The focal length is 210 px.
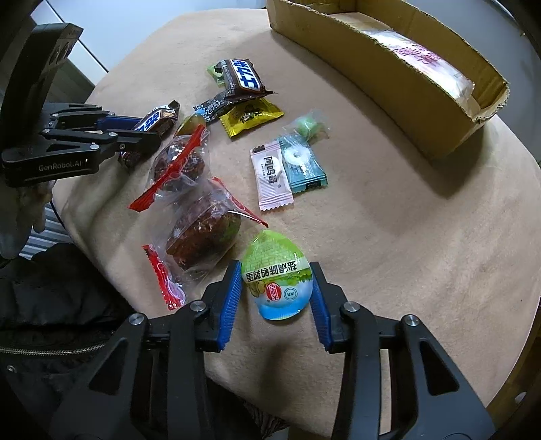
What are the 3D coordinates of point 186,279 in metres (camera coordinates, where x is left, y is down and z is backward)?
(0.053, 0.041, -0.117)

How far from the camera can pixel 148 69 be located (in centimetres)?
21.4

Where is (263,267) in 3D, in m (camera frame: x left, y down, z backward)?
(0.004, 0.027, -0.103)

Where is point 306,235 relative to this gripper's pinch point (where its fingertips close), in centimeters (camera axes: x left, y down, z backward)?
(-2.1, -2.3, -0.1)

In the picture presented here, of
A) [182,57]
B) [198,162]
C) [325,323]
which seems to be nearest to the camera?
[325,323]

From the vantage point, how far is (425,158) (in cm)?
13.0

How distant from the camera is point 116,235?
5.97 inches

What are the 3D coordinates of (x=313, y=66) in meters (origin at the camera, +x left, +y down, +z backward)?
(-0.041, -0.146, -0.166)

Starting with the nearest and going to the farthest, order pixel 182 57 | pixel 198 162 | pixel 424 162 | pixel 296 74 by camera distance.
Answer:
pixel 198 162
pixel 424 162
pixel 296 74
pixel 182 57

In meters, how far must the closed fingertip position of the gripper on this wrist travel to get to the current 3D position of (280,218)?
0.034

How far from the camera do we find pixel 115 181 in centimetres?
16.7

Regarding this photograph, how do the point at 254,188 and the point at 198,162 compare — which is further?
the point at 254,188

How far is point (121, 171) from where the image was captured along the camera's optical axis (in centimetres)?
16.8

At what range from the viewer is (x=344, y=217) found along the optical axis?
129mm

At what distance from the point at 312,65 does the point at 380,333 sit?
0.221 metres

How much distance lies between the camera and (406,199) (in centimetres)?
12.6

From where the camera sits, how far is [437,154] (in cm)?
11.5

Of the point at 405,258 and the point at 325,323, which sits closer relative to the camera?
the point at 325,323

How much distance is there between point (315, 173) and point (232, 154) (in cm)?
6.4

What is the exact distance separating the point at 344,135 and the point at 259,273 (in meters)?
0.116

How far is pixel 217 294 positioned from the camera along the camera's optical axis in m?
0.086

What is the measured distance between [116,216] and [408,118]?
26.2 centimetres

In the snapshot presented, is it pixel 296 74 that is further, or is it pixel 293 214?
pixel 296 74

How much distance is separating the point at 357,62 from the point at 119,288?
0.910ft

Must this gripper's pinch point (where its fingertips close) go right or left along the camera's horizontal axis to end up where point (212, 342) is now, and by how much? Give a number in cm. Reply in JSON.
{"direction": "left", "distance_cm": 2.2}

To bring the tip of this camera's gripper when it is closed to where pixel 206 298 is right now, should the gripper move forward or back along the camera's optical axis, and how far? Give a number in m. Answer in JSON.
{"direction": "back", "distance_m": 0.045}

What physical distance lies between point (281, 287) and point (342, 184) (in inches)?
3.13
